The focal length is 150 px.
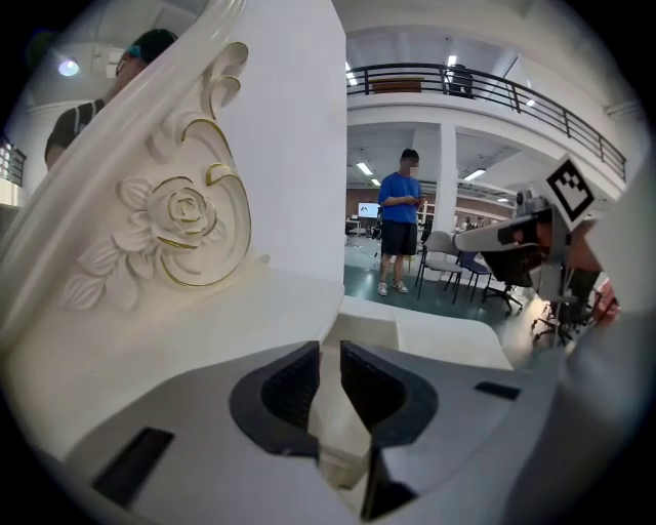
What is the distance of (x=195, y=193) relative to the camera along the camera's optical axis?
0.107 meters

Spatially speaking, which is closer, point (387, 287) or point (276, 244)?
point (276, 244)

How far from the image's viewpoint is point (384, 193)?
149.4 centimetres

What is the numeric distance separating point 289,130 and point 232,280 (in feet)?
1.075

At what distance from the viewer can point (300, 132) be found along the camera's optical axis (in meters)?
0.305

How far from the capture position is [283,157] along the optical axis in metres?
0.276

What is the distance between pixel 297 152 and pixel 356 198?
15.194 feet

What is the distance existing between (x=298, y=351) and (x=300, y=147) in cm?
41.1

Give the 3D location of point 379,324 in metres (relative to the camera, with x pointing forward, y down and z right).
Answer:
(0.168, 0.072, 0.058)

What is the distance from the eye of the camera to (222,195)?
145mm

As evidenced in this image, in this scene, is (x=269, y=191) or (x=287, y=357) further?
(x=269, y=191)

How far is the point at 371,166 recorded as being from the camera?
12.438ft

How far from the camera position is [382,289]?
194.0 cm

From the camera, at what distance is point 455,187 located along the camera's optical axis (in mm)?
1560

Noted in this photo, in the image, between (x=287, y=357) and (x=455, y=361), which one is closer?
(x=287, y=357)

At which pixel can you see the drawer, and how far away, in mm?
[368, 331], 176 mm

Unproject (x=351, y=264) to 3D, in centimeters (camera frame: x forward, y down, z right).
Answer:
(308.8, 3.1, 41.8)

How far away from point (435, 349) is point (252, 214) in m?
0.362
